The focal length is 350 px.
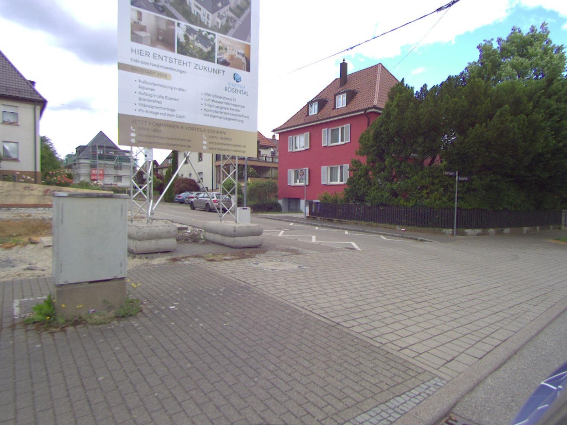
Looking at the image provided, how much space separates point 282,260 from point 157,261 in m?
2.66

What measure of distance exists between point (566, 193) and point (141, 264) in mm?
25370

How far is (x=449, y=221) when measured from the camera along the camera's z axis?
16.4 meters

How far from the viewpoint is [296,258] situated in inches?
327

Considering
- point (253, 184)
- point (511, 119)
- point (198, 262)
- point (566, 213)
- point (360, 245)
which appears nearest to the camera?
point (198, 262)

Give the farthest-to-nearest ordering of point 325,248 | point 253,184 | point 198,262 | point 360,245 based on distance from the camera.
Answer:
point 253,184
point 360,245
point 325,248
point 198,262

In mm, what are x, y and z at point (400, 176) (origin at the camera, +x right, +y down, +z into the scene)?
(5809, -1707, 17725)

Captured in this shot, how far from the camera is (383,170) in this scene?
18627 mm

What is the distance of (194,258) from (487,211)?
1430 cm

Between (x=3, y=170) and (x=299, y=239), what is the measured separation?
89.9 feet

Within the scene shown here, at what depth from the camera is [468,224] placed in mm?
16078

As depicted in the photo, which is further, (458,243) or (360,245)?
(458,243)

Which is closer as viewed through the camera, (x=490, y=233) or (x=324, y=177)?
(x=490, y=233)

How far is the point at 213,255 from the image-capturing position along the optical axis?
8046 millimetres

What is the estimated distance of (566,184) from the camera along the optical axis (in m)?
21.2

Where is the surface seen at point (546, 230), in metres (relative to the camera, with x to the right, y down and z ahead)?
(14.43, 0.94, 19.93)

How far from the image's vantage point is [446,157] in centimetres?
1547

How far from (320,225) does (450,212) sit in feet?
20.3

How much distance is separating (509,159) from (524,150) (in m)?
0.63

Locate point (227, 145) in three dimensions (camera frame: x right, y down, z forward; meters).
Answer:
(-1.62, -1.85, 10.00)

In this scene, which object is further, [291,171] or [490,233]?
[291,171]

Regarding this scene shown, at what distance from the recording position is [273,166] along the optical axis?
43.1 meters

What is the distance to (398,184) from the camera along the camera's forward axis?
16931 millimetres
